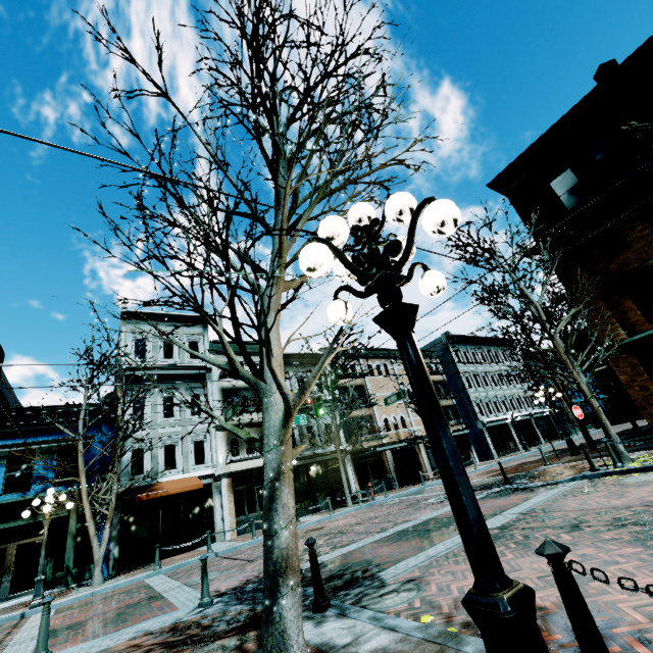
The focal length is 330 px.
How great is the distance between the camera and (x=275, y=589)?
2.76 m

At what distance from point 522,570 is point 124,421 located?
54.2ft

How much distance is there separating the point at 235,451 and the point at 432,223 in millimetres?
20069

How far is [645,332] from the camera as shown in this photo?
41.3ft

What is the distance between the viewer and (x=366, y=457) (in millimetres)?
25656

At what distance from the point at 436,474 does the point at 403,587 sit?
26401 millimetres

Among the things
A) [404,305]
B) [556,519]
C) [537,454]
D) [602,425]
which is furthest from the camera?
[537,454]

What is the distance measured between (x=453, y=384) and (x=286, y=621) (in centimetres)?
3659

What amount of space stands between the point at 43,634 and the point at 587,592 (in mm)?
8159

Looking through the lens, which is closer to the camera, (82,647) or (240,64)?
(240,64)

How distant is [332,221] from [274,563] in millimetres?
2929

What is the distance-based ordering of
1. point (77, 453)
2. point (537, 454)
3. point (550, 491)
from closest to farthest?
point (550, 491) → point (77, 453) → point (537, 454)

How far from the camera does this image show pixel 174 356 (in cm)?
2153

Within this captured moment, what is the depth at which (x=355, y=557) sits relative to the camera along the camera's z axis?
25.2 feet

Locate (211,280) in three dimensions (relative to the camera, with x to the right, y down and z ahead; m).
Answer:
(-1.34, -0.54, 3.82)

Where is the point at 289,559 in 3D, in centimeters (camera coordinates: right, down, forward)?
(-33, 206, 288)

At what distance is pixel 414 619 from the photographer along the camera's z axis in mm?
3990

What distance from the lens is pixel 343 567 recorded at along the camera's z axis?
23.2 ft

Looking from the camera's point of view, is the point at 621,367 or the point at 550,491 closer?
the point at 550,491

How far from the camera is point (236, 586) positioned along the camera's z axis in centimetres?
782

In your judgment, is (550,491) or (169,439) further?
(169,439)

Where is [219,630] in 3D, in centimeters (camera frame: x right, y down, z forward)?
(-169, 480, 516)

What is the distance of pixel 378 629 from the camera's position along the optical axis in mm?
3650
